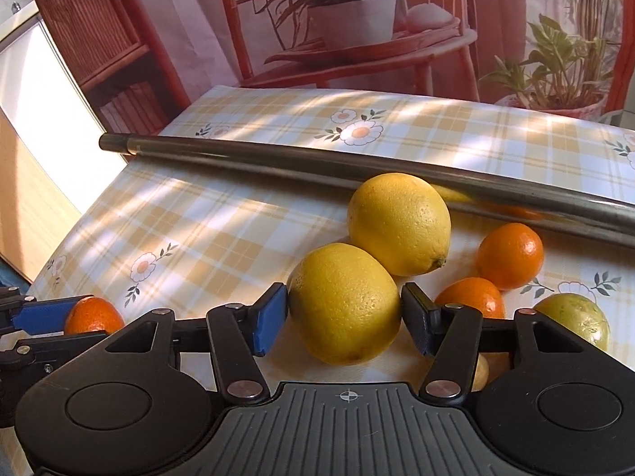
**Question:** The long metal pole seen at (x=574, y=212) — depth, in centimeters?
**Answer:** 16.9 cm

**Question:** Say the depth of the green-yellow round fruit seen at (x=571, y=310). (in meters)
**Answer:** 0.118 m

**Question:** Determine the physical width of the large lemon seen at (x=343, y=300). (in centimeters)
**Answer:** 4.3 cm

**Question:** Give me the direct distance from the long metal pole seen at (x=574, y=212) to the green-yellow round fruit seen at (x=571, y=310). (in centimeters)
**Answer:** 7.8 cm

